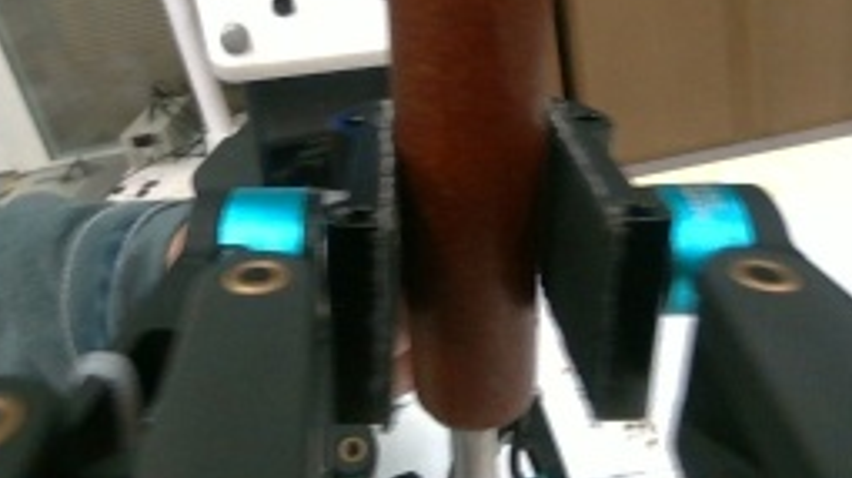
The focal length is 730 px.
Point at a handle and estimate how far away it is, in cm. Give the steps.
Position in the image: (469, 68)
Edge pixels: (392, 81), (546, 81)
Apparent size = 546 - 392 = 154 px
Real size: about 1.8 cm
Depth = focal length * real size / apparent size = 730 * 1.8 / 154 = 8.5 cm
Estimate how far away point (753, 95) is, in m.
1.84
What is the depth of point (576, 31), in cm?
177.0
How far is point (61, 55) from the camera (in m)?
2.67
